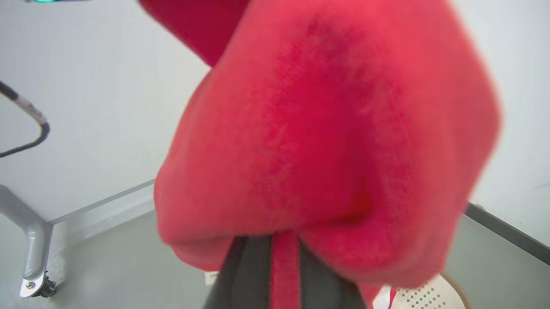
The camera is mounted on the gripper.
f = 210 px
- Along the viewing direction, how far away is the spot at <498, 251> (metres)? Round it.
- 0.55m.
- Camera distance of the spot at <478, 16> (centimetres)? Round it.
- 43cm.
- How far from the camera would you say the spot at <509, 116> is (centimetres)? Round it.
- 44cm.
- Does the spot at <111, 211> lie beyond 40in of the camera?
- No.
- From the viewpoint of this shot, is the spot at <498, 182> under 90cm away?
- Yes.
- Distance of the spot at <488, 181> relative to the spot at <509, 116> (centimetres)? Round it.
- 18cm.
